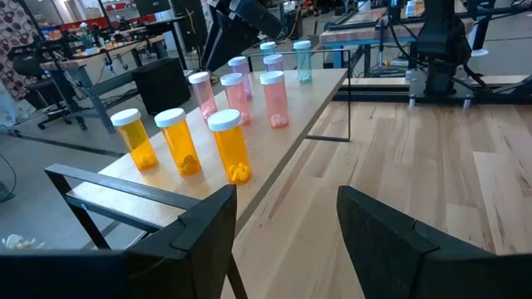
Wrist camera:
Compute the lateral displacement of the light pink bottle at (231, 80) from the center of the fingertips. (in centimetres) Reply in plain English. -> To be in line with the light pink bottle at (231, 80), the fingertips should slide 5.5 cm left.
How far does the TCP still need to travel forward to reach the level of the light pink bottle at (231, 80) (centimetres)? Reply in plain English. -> The forward offset of the light pink bottle at (231, 80) from the gripper's fingertips along the approach axis is 24.3 cm.
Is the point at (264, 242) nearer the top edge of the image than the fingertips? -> No.
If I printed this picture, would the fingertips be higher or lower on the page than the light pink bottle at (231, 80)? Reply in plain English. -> In the picture, the fingertips appear lower than the light pink bottle at (231, 80).
